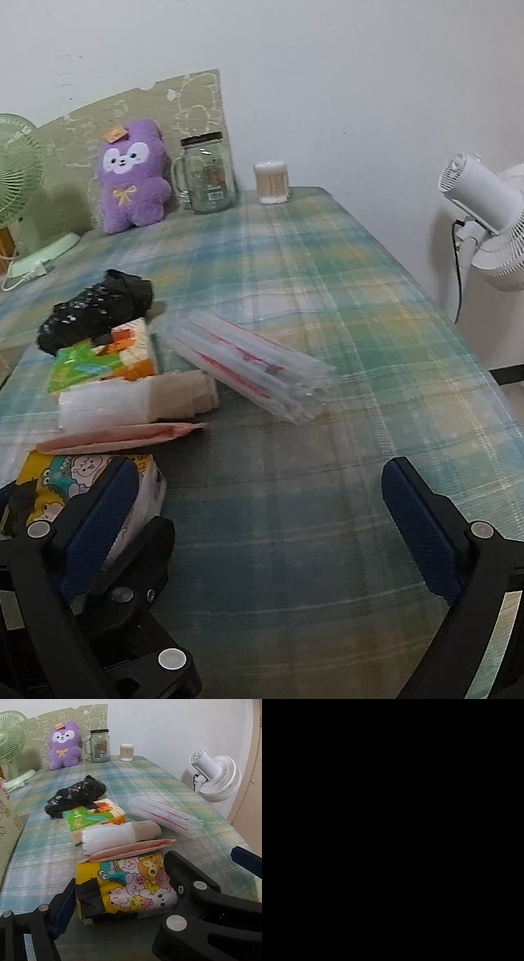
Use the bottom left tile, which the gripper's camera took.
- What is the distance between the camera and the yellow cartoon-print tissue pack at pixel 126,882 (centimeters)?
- 9.5 centimeters.
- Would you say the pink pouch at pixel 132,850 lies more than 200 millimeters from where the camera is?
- No.
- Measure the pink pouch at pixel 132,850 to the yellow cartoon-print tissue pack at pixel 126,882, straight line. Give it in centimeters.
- 3.4 centimeters.
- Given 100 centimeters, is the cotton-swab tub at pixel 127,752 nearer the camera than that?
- Yes.
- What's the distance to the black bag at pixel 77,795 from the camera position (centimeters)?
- 18.8 centimeters.
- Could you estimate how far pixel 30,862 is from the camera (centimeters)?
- 13.3 centimeters.
